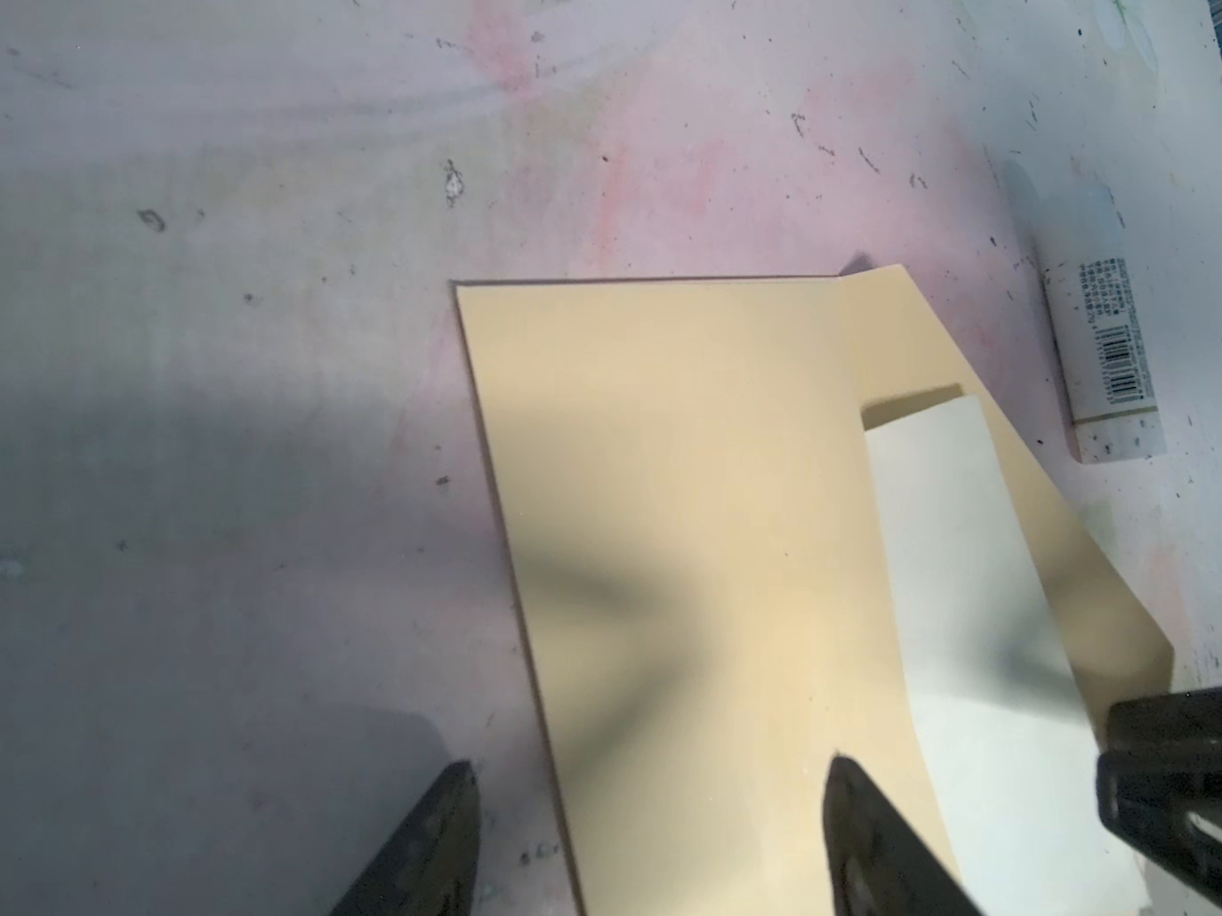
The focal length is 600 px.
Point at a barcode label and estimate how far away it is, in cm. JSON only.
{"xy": [1116, 356], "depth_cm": 21.7}
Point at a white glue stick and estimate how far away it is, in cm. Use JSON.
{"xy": [1074, 226], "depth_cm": 22.5}
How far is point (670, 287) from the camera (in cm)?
13.9
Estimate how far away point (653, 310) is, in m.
0.14
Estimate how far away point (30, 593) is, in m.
0.08
